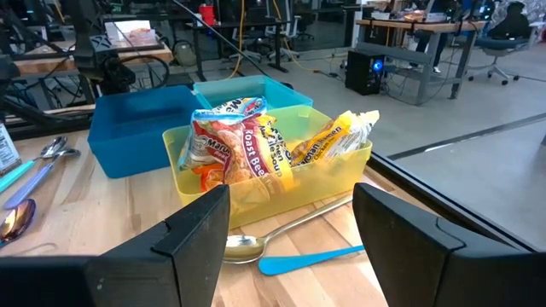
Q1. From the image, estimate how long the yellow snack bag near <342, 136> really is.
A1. 0.111 metres.

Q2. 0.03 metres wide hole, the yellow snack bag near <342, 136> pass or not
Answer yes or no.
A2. No.

